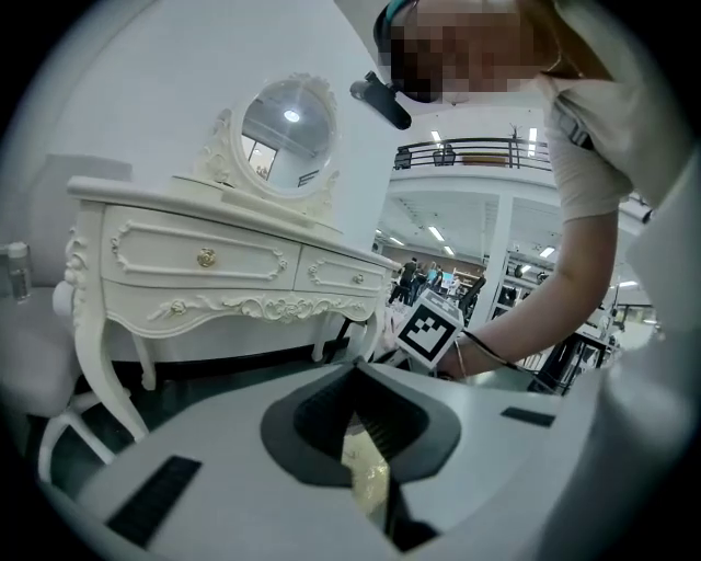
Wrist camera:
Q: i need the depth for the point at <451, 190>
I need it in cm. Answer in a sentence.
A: The camera is separated from the point at <451, 190> by 231.8 cm.
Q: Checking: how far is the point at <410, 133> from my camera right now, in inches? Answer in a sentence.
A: Relative to the camera, the point at <410, 133> sits at a depth of 141.0 in.
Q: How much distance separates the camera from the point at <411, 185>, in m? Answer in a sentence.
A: From the lens, the point at <411, 185> is about 2.789 m away.
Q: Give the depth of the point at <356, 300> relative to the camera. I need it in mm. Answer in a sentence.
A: The distance from the camera to the point at <356, 300> is 566 mm.
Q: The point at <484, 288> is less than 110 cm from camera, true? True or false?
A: false
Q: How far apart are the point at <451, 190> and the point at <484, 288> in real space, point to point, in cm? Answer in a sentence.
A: The 3D distance between the point at <451, 190> and the point at <484, 288> comes to 168.6 cm.
